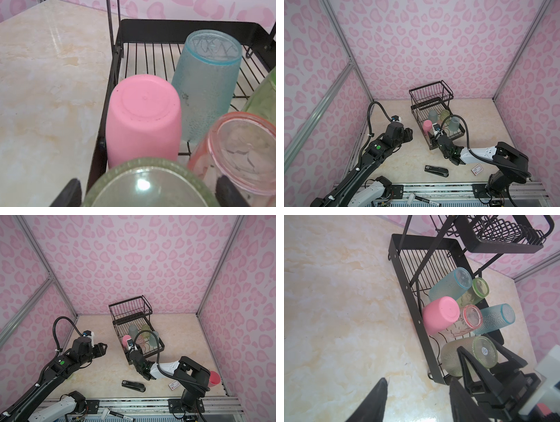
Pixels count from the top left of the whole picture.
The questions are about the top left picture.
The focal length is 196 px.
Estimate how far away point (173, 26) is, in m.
0.400
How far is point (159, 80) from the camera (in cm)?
17.8
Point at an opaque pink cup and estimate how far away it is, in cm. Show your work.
Position in the image: (143, 115)
Opposite edges: (106, 123), (181, 116)
Span in the image = √((181 - 106)² + (123 - 116)²) = 75 px
Real span ≈ 6.1 cm
Distance = focal length × real span / span in the image = 196 × 6.1 / 75 = 15.9 cm
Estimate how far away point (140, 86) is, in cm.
17.2
